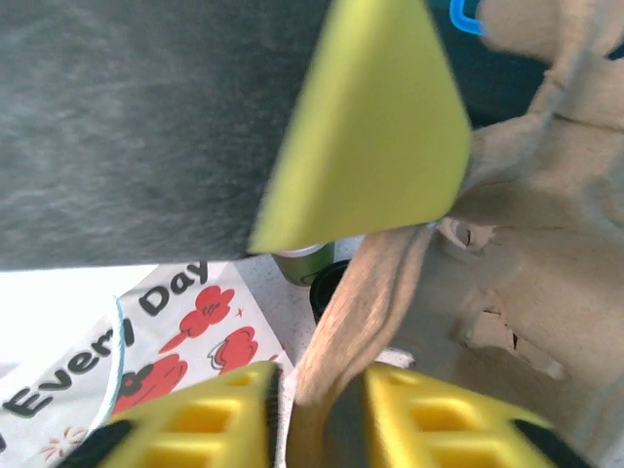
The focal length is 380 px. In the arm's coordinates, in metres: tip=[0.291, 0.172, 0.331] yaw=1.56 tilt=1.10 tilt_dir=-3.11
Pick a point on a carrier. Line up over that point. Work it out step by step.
Carrier: pixel (356, 302)
Where the gripper would land: (319, 379)
Offset right in the image ≈ 0.009 m
Offset up in the image ≈ 0.004 m
Image right, in the arm's axes = (cos(yaw), sin(yaw)) = (cos(1.56), sin(1.56)) = (0.011, 1.000)
Image up, in the arm's axes = (-sin(yaw), cos(yaw)) = (-1.000, 0.011)
Move = offset right * image right + offset up * image up = 0.009 * (0.011, 1.000) + 0.004 * (-1.000, 0.011) = (-0.004, 0.009) m
Target = tip + move = (0.291, 0.172) + (-0.004, 0.009) = (0.287, 0.181) m
Length of the move = sqrt((-0.004)^2 + 0.009^2) = 0.010 m
Already lined up (within 0.02 m)? 0.010 < 0.02, so yes
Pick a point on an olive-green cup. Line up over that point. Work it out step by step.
Olive-green cup: pixel (304, 262)
Where the gripper would land: (319, 379)
Offset right in the image ≈ -0.036 m
Offset up in the image ≈ 0.193 m
Image right, in the arm's axes = (cos(yaw), sin(yaw)) = (cos(1.56), sin(1.56)) = (0.011, 1.000)
Image up, in the arm's axes = (-sin(yaw), cos(yaw)) = (-1.000, 0.011)
Move = offset right * image right + offset up * image up = -0.036 * (0.011, 1.000) + 0.193 * (-1.000, 0.011) = (-0.193, -0.034) m
Target = tip + move = (0.291, 0.172) + (-0.193, -0.034) = (0.098, 0.138) m
Length of the move = sqrt((-0.193)^2 + (-0.034)^2) = 0.196 m
Already lined up (within 0.02 m)? 0.196 >= 0.02, so no
